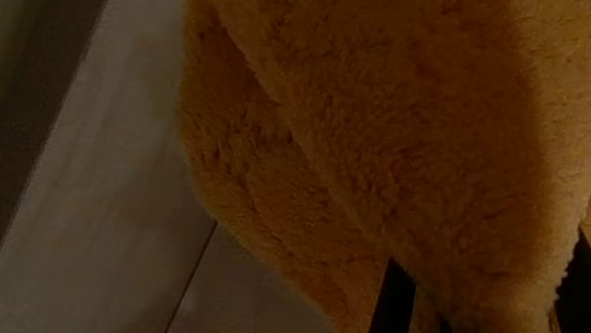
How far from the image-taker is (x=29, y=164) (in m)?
0.231

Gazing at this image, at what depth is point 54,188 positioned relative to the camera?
24.7 cm

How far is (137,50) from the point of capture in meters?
0.253

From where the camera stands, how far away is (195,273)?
37.3 centimetres

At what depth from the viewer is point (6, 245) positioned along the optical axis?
0.237m

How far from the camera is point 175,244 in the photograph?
1.124 ft

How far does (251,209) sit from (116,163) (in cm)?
14.9

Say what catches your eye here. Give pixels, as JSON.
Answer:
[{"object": "cloth", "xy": [459, 77]}]

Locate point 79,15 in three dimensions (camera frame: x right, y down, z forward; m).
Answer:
(-0.062, -0.044, 0.224)

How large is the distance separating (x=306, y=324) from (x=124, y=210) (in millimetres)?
112

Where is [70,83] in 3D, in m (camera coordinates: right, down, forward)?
(-0.065, -0.024, 0.228)

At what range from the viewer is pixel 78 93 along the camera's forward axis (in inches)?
9.19

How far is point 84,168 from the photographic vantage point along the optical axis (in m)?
0.257
